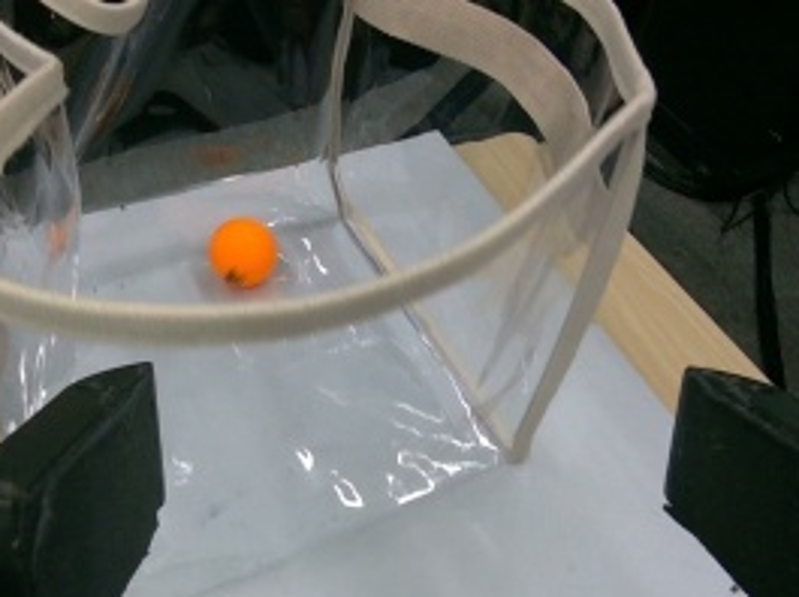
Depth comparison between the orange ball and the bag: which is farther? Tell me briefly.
The bag, I'd say.
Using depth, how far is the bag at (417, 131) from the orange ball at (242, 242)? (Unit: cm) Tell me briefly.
Estimated: 19.3 cm.
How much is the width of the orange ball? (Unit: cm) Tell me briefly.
About 4.0 cm.
